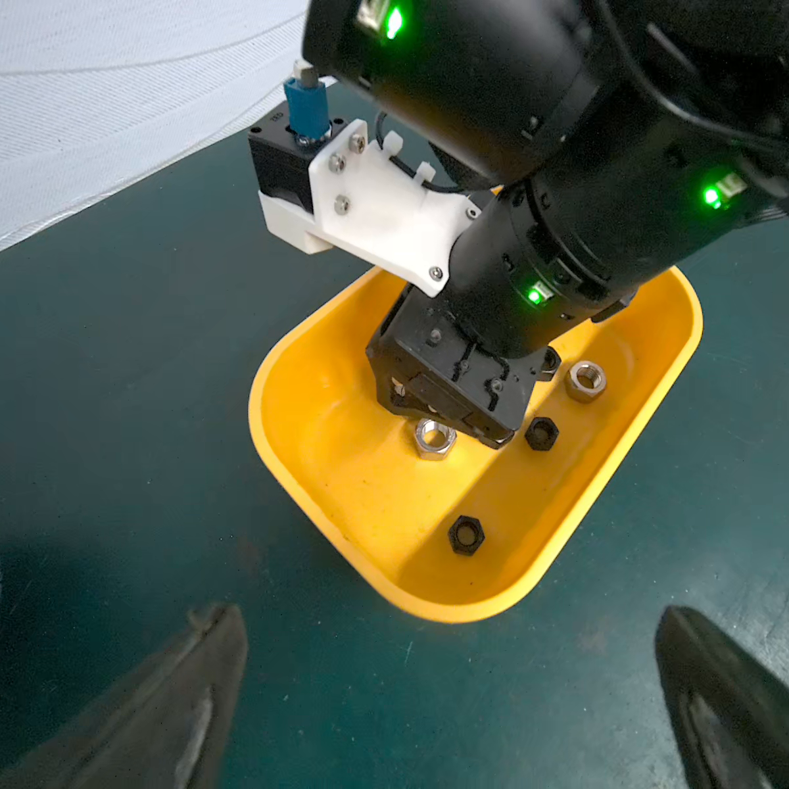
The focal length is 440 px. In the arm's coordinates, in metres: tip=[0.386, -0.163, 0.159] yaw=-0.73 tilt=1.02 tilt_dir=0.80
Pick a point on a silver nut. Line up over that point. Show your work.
Silver nut: at (433, 438)
Spot straight below the gripper: (432, 654)
Error right in the image ~ -0.001 m
Error up in the image ~ 0.106 m
Image right, in the arm's axes = (cos(yaw), sin(yaw)) = (cos(-0.73), sin(-0.73)) = (0.745, -0.667)
Image up, in the arm's axes = (-sin(yaw), cos(yaw)) = (0.667, 0.745)
Move = error right * image right + error up * image up = -0.001 * (0.745, -0.667) + 0.106 * (0.667, 0.745) = (0.070, 0.080) m
Goal = tip + move = (0.386, -0.163) + (0.070, 0.080) = (0.456, -0.083) m
Distance to move = sqrt(0.070**2 + 0.080**2) = 0.106 m
Lined up before moving (within 0.02 m)? 0.106 >= 0.02, so no
